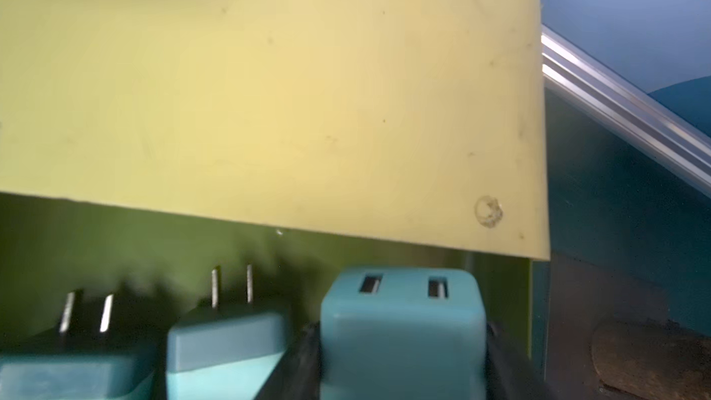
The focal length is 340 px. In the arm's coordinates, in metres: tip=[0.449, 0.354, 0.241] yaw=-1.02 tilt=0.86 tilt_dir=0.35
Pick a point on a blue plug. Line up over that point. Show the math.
Blue plug: pixel (403, 372)
Where the gripper would land: (387, 357)
Error right in the picture: about 0.000 m
Error up in the picture: about -0.001 m
Picture right, in the arm's axes = (cos(yaw), sin(yaw)) = (cos(-1.02), sin(-1.02)) = (0.523, -0.852)
Picture up, in the arm's axes = (-sin(yaw), cos(yaw)) = (0.852, 0.523)
Move = error right * picture right + error up * picture up = 0.000 * (0.523, -0.852) + (-0.001) * (0.852, 0.523) = (-0.001, -0.001) m
New position = tip + move = (0.449, 0.354) + (-0.001, -0.001) = (0.448, 0.353) m
Length of the move = sqrt((-0.001)^2 + (-0.001)^2) = 0.001 m
Already lined up (within 0.02 m)? 0.001 < 0.02, so yes
